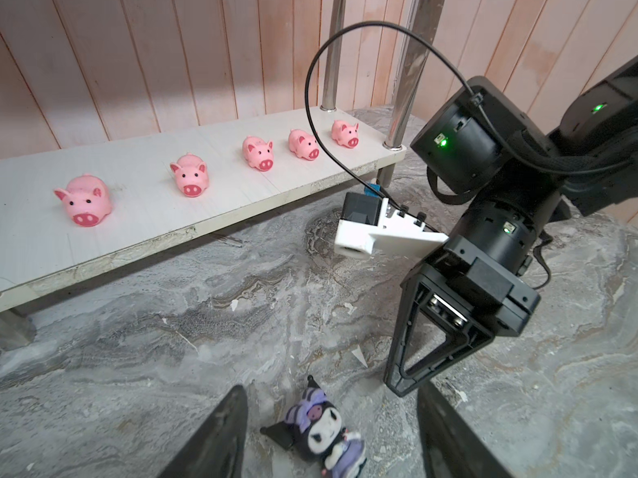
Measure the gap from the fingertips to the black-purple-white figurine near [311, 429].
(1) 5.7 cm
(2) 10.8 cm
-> 2
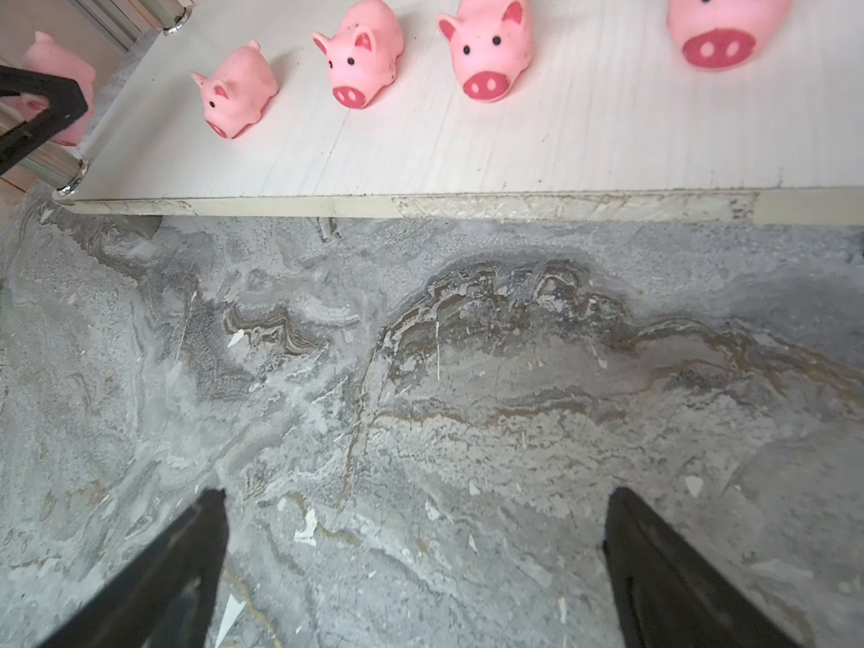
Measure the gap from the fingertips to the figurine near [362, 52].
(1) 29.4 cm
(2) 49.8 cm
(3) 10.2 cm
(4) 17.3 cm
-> 4
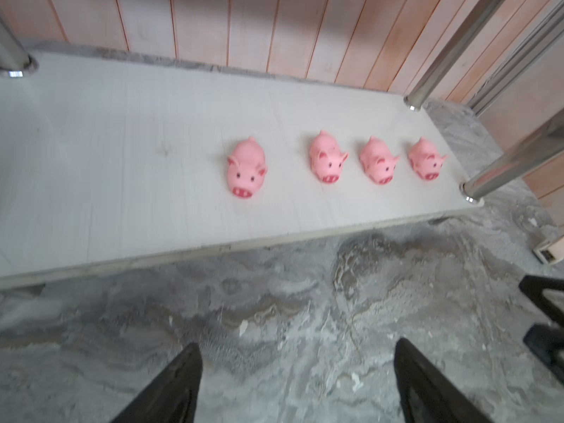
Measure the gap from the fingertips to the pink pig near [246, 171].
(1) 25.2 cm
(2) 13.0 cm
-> 2
